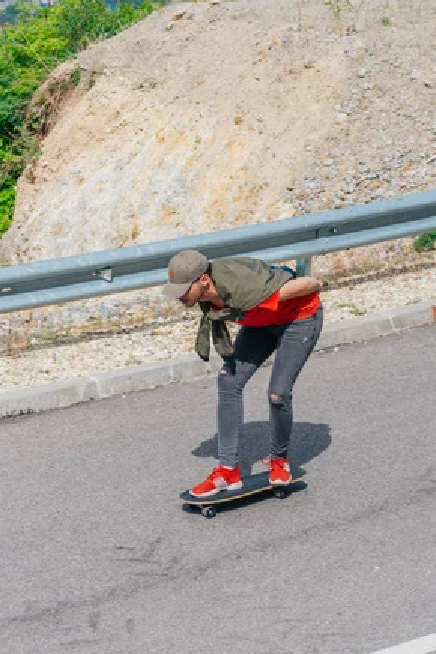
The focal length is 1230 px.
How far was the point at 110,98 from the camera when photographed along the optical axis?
20.2 meters

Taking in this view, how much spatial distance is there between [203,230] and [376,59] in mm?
3551

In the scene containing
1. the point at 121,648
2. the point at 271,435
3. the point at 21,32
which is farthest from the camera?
the point at 21,32

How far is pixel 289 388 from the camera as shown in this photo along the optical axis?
7046mm

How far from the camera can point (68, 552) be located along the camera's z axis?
6678mm

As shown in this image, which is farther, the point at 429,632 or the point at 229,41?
the point at 229,41

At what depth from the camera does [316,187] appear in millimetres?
15981

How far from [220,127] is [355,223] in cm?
821

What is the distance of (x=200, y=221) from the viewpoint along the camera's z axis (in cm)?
1733

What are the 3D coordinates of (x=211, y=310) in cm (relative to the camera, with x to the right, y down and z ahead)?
(-4, -9, 677)

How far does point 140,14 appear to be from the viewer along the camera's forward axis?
78.6 feet

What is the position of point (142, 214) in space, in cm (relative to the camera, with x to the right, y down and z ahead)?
(-113, -168, 1841)

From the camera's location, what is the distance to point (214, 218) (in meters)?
17.2

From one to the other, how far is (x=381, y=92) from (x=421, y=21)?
6.57ft

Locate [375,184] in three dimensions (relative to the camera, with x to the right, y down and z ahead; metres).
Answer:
(1.94, -1.77, 15.19)

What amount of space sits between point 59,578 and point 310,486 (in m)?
1.75

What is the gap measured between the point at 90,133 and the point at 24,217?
186 cm

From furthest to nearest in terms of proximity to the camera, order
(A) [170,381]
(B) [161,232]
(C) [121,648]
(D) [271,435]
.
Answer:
1. (B) [161,232]
2. (A) [170,381]
3. (D) [271,435]
4. (C) [121,648]

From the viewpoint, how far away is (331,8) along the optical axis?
19.2 m

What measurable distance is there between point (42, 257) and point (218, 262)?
13.0m

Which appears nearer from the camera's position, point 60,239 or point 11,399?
point 11,399

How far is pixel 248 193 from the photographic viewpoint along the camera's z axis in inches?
665

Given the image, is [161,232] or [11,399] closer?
[11,399]
